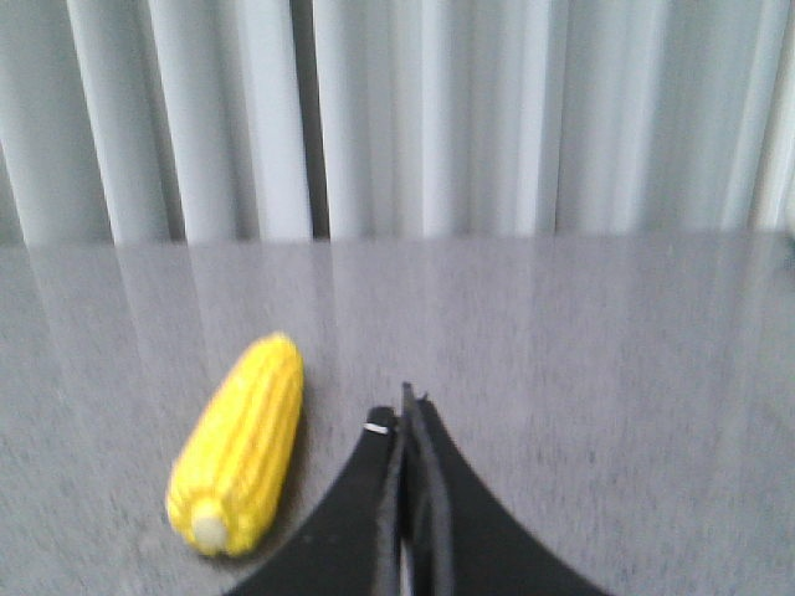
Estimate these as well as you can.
How far ahead along the tool axis is the corn at x=242, y=440 from the TCP, in centimetres? A rough figure will do. Format: JSON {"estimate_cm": 15}
Does reaching the corn at x=242, y=440 mean moving the hand left or right? Format: JSON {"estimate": "left"}
